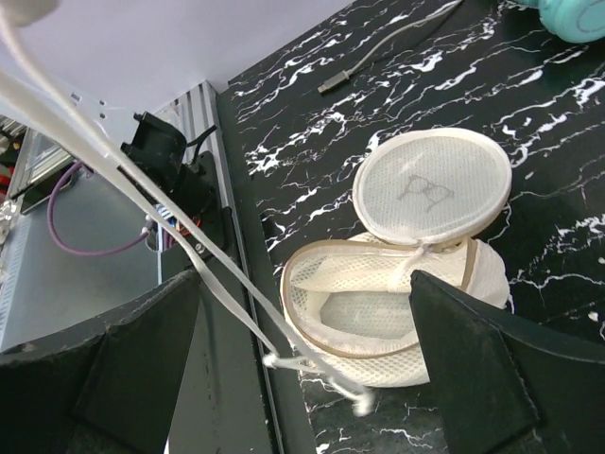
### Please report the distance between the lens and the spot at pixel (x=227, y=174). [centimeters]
The spot at pixel (x=227, y=174) sits about 56.9 centimeters away.

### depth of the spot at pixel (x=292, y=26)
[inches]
About 26.4 inches.

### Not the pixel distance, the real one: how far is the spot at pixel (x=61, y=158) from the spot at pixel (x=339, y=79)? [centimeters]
approx 69.4 centimeters

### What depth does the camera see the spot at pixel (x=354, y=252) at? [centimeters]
Looks like 37.2 centimeters.

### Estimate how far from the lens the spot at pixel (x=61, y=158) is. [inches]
It's about 33.6 inches away.

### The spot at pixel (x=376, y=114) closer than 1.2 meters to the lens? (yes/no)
yes

